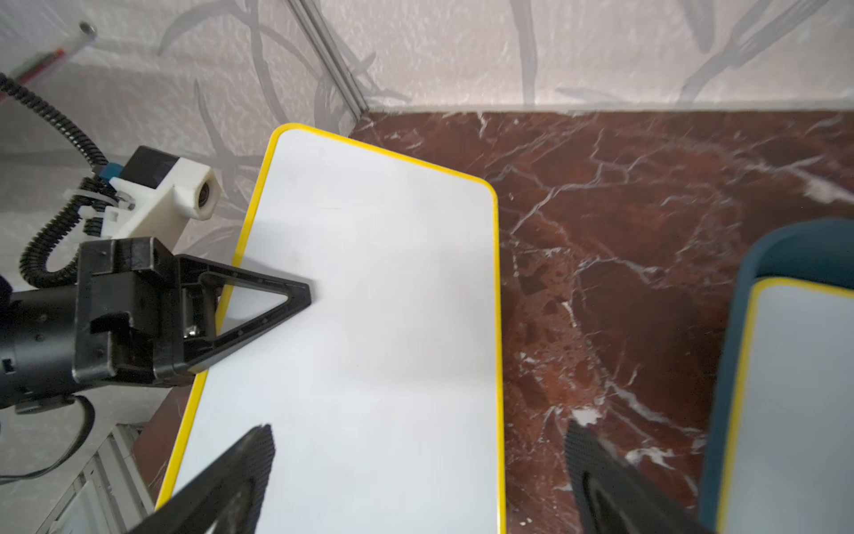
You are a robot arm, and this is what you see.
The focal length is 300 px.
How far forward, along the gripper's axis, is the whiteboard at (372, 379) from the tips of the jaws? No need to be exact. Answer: 10 cm along the approach axis.
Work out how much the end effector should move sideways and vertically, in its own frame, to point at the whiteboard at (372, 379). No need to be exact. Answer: Go 3 cm to the left and 8 cm down.
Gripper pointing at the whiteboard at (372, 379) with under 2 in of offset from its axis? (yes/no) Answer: no
